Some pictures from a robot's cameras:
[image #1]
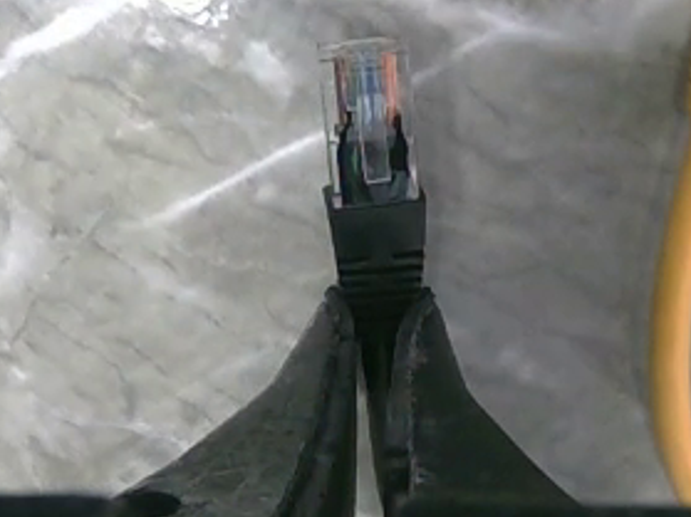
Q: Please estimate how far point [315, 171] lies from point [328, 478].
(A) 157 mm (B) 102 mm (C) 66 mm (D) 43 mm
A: C
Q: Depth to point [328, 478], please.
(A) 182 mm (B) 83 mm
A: B
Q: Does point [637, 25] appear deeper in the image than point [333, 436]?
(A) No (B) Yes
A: B
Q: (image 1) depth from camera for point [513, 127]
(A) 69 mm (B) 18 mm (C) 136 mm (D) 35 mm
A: C
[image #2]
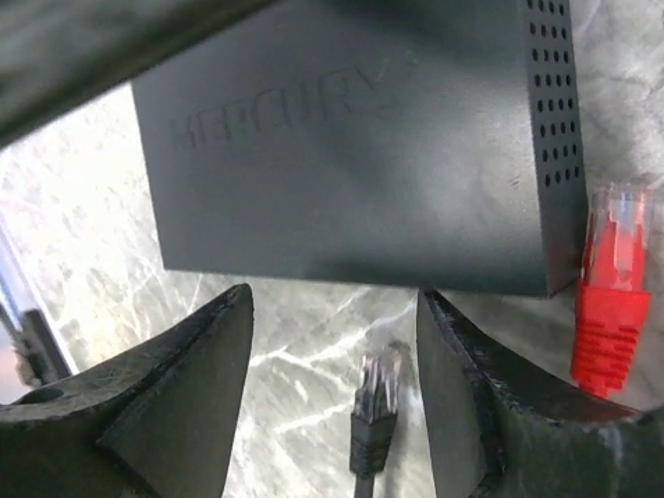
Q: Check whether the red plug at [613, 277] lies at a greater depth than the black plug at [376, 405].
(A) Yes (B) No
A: B
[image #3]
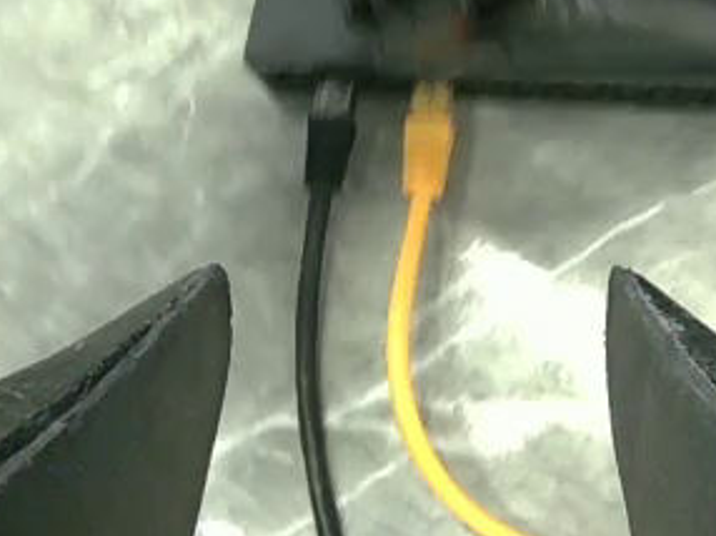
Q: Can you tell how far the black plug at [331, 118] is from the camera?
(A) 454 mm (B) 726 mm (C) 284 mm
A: C
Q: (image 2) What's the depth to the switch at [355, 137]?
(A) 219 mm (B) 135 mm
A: B
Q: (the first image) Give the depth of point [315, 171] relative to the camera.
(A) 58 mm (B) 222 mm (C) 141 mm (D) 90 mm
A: C
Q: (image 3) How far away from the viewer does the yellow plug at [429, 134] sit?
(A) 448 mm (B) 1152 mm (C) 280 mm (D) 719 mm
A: C
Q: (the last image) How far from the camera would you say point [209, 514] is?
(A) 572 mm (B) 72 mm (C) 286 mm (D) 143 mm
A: C
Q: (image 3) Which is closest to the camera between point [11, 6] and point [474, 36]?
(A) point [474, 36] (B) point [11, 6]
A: A
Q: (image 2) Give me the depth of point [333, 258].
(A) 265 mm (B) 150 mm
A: B
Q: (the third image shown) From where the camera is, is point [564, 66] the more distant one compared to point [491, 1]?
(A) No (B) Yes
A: B
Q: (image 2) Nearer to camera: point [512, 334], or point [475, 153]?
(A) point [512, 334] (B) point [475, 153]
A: B
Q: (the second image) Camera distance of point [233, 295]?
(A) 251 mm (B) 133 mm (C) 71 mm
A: B
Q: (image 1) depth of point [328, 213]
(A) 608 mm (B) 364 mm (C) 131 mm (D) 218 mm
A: C
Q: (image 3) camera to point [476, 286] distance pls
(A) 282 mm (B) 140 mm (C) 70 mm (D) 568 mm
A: A
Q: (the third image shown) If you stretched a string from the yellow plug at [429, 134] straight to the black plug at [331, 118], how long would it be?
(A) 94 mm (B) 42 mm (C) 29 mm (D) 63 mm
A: C
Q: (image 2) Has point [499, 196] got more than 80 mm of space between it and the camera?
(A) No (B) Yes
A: B
